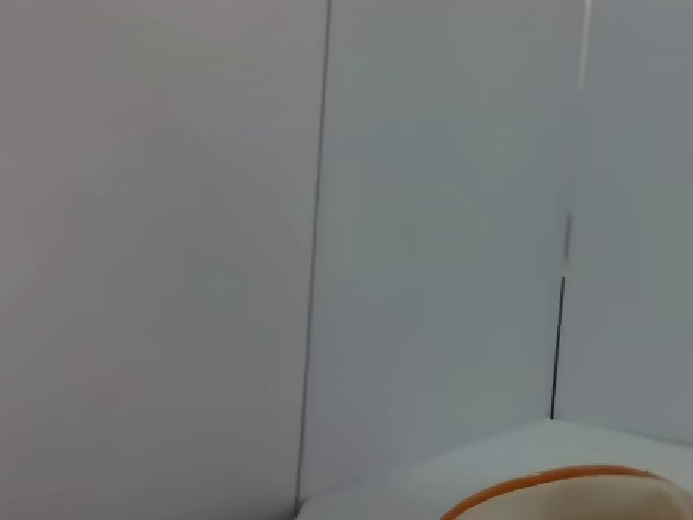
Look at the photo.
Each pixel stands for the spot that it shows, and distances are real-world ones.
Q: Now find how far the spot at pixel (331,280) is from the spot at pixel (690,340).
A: roughly 418 millimetres
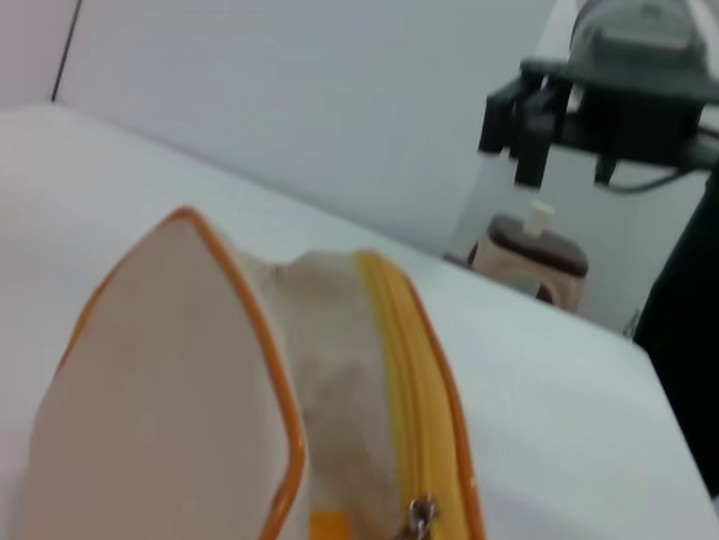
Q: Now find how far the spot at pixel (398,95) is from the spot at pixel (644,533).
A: roughly 458 millimetres
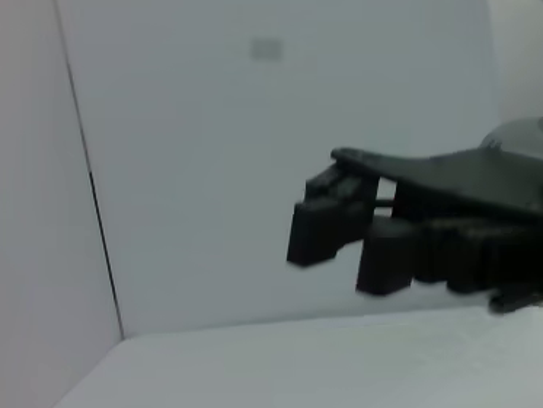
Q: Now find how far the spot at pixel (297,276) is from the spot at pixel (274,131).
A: roughly 146 millimetres
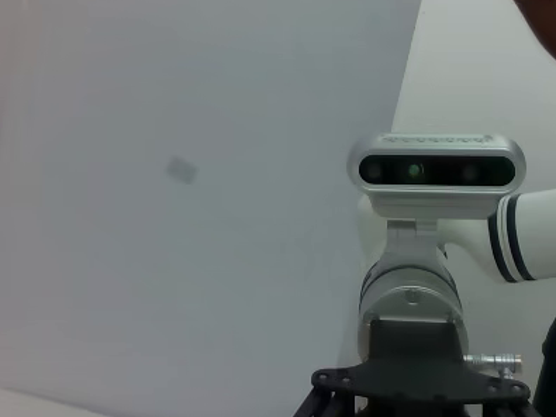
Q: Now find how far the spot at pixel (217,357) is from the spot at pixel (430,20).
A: roughly 1318 millimetres
